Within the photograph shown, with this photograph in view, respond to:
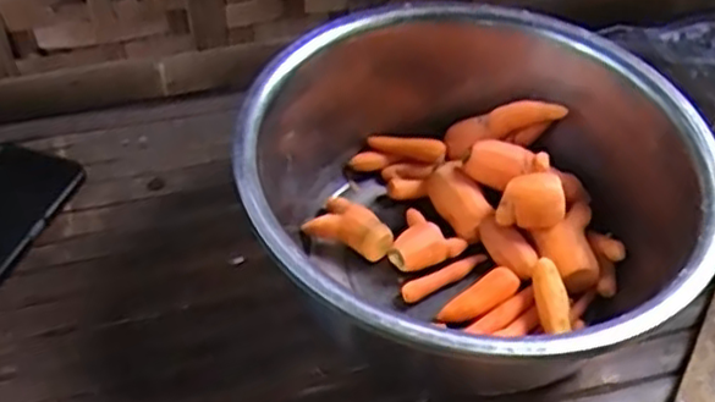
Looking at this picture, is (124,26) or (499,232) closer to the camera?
(499,232)

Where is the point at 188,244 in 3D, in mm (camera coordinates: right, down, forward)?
(-128, 33, 604)

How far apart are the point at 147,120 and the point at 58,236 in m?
0.14

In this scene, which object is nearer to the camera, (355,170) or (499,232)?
(499,232)

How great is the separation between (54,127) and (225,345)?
26.2cm

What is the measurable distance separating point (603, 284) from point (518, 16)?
0.697ft

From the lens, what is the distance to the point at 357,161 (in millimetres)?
649

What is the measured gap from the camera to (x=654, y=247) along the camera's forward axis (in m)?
0.56

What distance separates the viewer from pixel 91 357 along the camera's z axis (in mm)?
533

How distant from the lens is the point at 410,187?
0.64 meters

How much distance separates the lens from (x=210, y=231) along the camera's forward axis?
0.61 metres

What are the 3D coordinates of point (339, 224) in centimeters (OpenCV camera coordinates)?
(-1.4, 1.7, 59.4)

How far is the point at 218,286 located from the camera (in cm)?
58.3

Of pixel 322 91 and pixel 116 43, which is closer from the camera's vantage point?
pixel 322 91

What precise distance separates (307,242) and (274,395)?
0.13 m

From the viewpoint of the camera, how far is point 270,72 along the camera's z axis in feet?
1.83

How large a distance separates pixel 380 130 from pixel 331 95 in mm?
77

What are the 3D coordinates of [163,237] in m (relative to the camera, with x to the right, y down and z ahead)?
(-0.149, 0.028, 0.610)

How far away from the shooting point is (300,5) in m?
0.68

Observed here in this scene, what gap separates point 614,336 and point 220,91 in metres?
0.42

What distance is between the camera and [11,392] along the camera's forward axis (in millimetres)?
514
